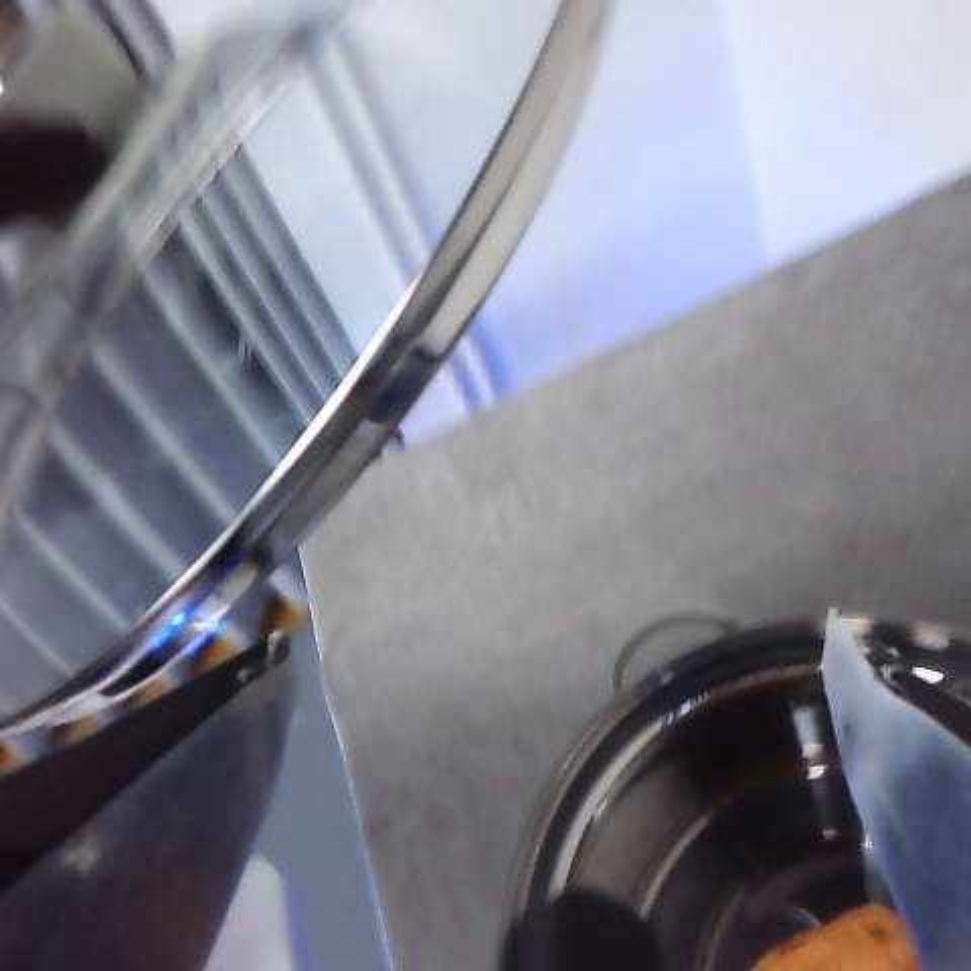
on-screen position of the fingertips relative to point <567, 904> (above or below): above
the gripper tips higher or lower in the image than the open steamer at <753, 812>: higher
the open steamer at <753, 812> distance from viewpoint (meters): 0.419
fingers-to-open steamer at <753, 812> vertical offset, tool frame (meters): down: 0.220
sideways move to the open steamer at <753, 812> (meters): right: 0.086
